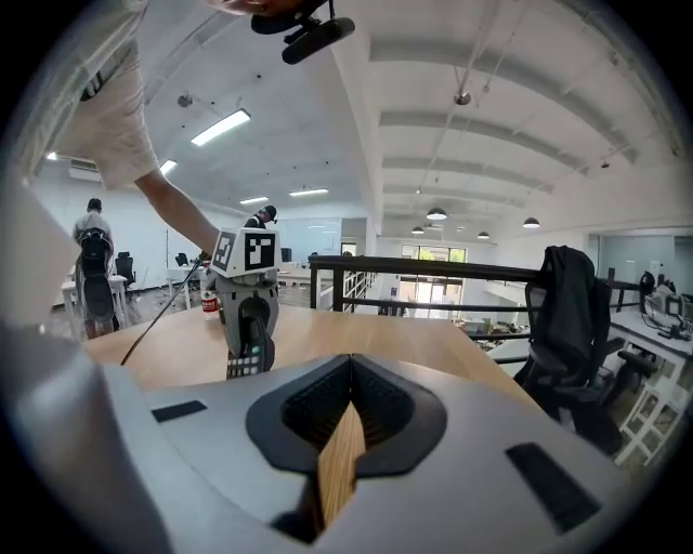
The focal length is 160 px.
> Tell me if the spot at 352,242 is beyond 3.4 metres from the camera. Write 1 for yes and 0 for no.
1
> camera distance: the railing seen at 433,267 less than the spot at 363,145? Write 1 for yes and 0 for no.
1
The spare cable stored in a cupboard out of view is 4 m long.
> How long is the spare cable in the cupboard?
The spare cable is 4 m long.
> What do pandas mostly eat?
Bamboo
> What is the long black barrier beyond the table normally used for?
It is normally used to keep people from falling over an edge.
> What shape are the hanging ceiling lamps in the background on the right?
Rounded domes
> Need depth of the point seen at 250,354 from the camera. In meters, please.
Roughly 0.22 metres.
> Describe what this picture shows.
A fisheye view from a gripper over a wooden table shows a person's arm reaching toward another gripper-like device with black-and-white markers, in a bright white workspace with chairs, desks and a railing.
